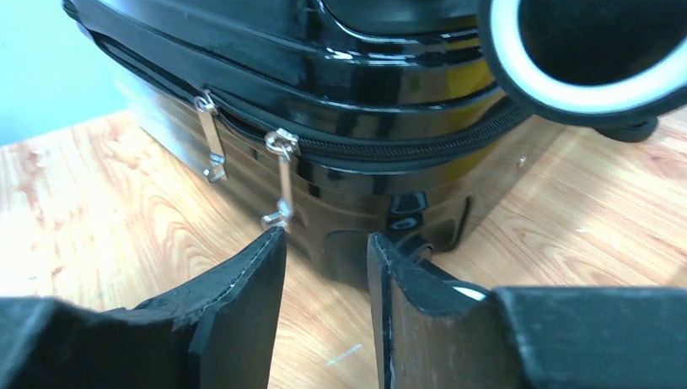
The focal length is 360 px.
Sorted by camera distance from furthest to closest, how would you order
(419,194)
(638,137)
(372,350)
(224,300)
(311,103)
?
(638,137) → (372,350) → (419,194) → (311,103) → (224,300)

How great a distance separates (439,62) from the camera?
0.401ft

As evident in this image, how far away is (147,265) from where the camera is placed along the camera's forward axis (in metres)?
0.254

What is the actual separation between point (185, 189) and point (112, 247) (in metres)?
0.073

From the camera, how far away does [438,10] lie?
11.8cm

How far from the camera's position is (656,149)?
342mm

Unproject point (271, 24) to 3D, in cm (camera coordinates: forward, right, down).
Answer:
(13.0, -2.6, -6.2)

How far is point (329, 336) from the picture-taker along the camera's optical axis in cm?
21.3

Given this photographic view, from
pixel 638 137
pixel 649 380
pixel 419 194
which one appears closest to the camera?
pixel 649 380

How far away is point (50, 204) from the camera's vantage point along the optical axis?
0.990 feet

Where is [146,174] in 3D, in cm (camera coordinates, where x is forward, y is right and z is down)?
(32.9, -18.1, -1.9)

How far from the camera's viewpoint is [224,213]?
11.42 inches

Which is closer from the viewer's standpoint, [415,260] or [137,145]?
[415,260]

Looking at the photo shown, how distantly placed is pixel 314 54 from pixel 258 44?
0.028m

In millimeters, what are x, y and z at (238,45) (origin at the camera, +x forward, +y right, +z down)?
(146, -43, -61)

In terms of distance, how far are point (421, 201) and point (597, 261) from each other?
0.555 feet

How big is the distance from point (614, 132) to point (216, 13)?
377mm

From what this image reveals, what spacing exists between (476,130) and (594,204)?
20.8cm

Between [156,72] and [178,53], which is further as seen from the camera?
[156,72]

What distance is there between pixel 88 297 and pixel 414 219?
0.218m

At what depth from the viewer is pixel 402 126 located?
13.4cm

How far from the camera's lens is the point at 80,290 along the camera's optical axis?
239 mm

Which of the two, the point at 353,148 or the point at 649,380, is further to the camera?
the point at 353,148
